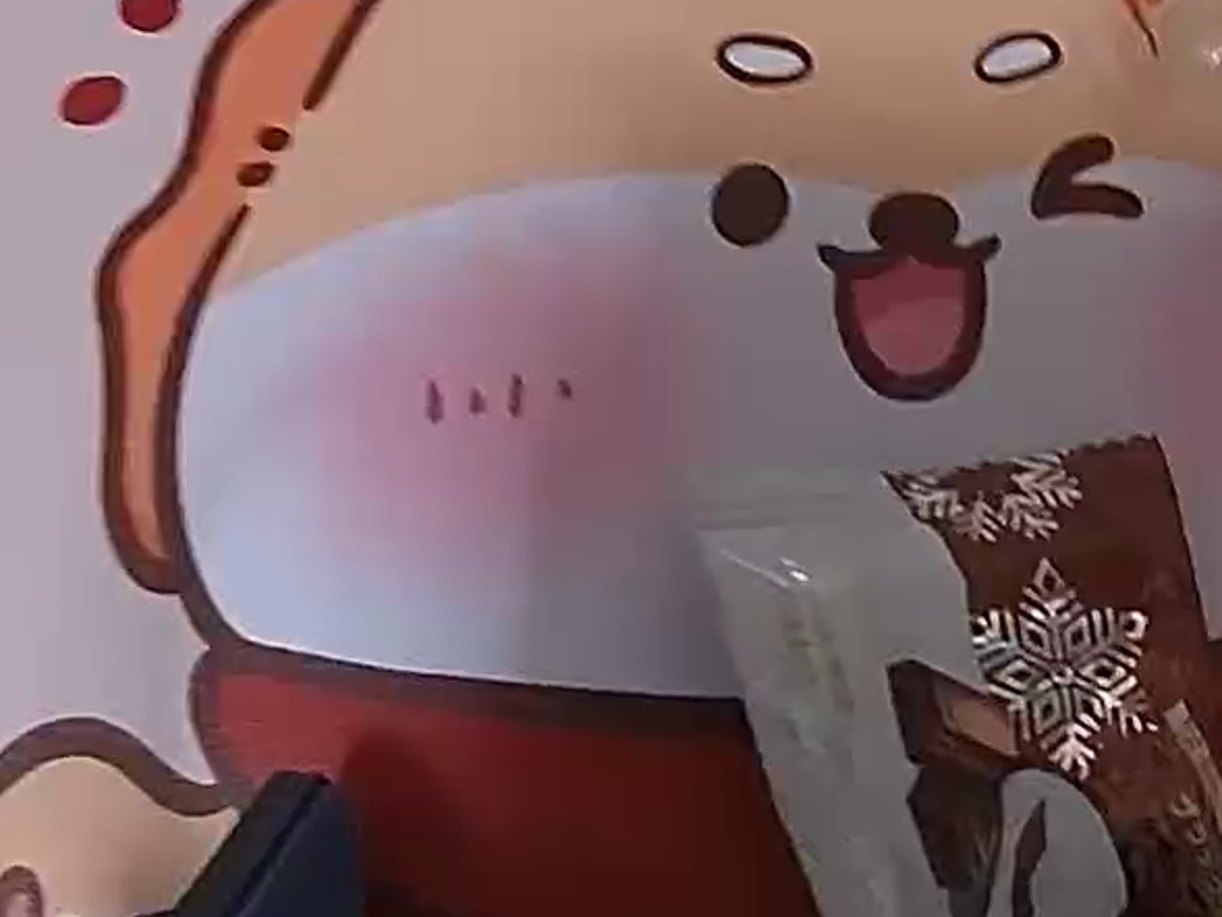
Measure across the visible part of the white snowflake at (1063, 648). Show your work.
Actual span: about 1.7 cm
Endpoints: (1021, 597), (1131, 729)
Span in the image = sqrt((1131 - 1021)^2 + (729 - 597)^2) = 172 px
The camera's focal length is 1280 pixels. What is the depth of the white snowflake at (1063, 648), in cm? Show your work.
Depth = focal length * actual span / span in the image = 1280 * 1.7 / 172 = 12.7 cm
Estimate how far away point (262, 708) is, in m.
0.12
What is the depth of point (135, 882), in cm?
11.7
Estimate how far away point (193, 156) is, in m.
0.14
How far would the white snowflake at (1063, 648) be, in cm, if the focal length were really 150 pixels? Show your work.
Depth = focal length * actual span / span in the image = 150 * 1.7 / 172 = 1.5 cm
